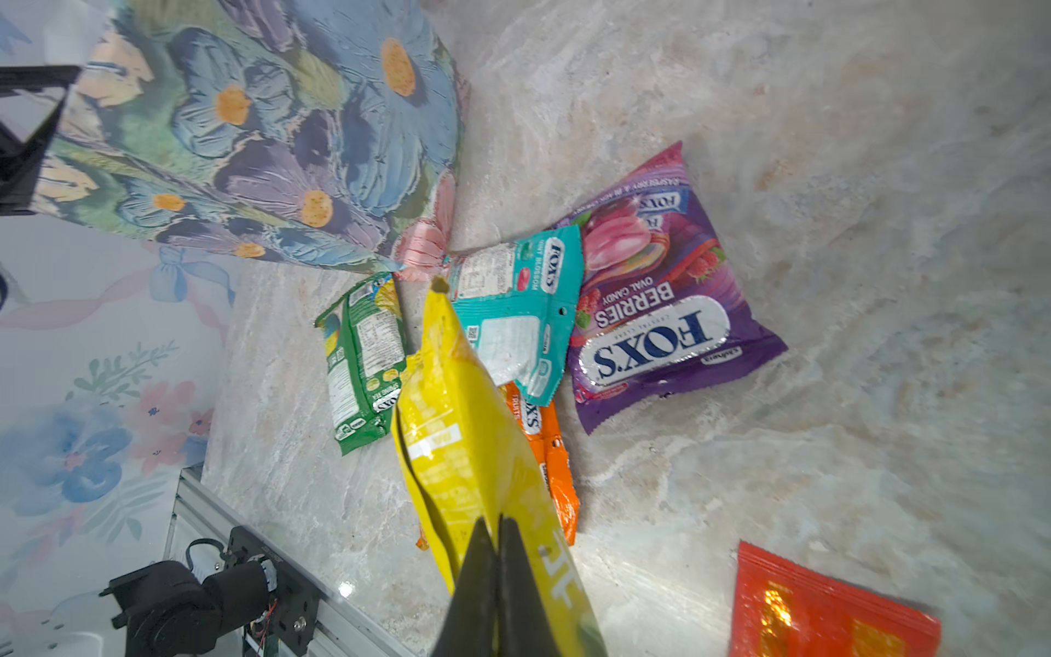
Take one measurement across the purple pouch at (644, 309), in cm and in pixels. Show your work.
True span ≈ 15.0 cm
Opposite edges: (588, 202), (687, 391)
Apparent span = sqrt((687 - 588)^2 + (391 - 202)^2) = 213 px
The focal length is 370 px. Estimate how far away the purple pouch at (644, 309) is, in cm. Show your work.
Depth = focal length * true span / apparent span = 370 * 15.0 / 213 = 26.1 cm
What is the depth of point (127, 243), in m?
0.56
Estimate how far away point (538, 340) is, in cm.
27.4
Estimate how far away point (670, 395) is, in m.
0.27
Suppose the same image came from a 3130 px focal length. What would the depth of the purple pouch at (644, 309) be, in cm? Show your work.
Depth = focal length * true span / apparent span = 3130 * 15.0 / 213 = 220.4 cm
